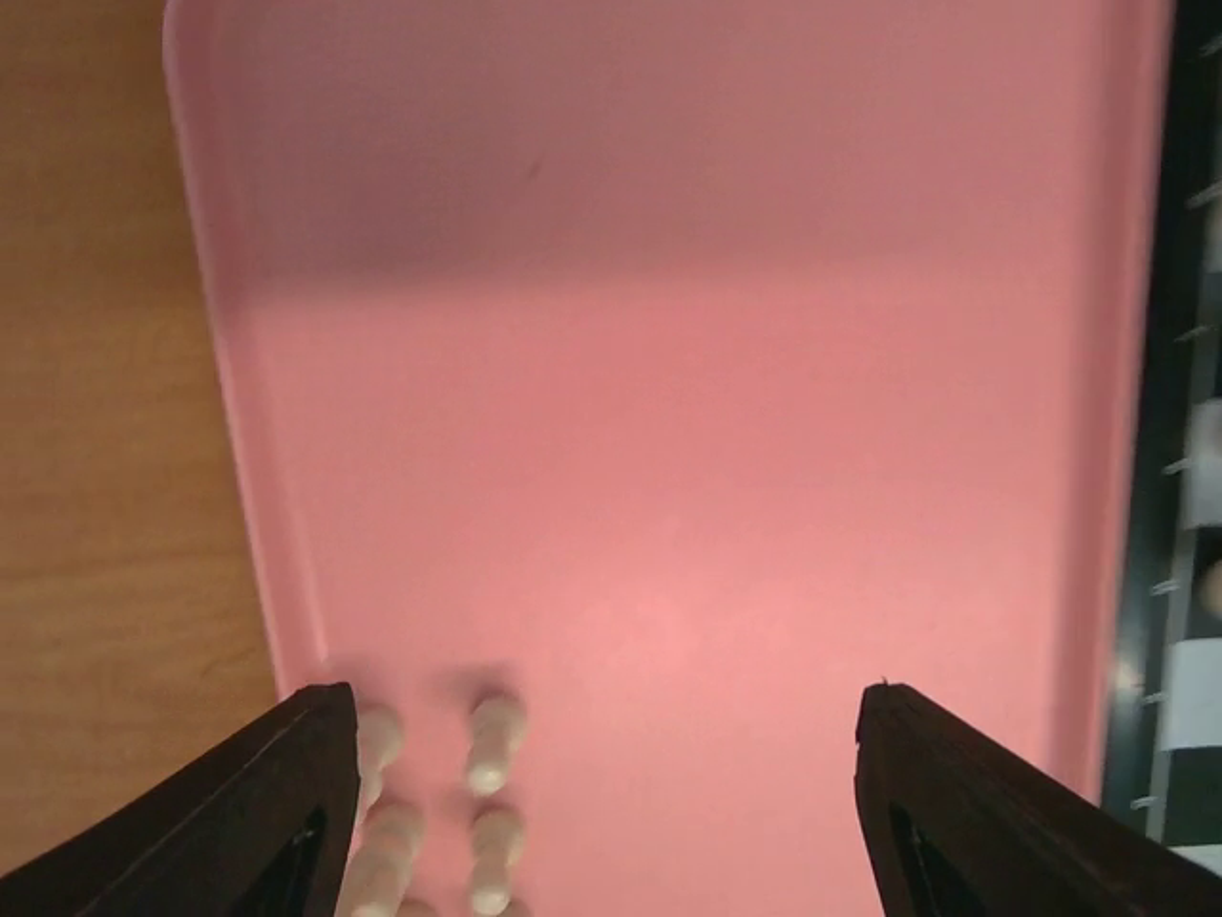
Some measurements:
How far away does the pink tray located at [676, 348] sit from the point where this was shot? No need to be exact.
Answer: about 8 in
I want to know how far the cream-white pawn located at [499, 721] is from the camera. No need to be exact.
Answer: about 8 in
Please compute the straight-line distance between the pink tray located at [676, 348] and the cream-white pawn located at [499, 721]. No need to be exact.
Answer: about 5 in
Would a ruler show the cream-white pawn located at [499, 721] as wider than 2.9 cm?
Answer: no
